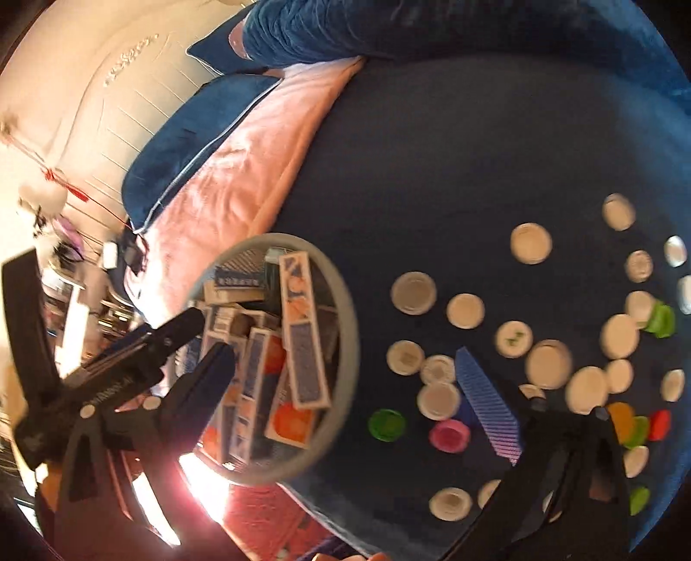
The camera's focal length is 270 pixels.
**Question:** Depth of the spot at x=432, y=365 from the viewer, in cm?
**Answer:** About 20.6cm from the camera.

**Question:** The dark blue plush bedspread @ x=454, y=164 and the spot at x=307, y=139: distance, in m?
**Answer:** About 0.269m apart.

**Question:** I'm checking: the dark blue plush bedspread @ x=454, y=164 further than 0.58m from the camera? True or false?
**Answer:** false

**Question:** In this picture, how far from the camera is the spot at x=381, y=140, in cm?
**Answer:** I'd estimate 35.8cm.

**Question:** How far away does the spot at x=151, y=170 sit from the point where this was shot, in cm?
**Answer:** Roughly 62.5cm.

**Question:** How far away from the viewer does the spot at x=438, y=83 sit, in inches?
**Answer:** It's about 14.0in away.

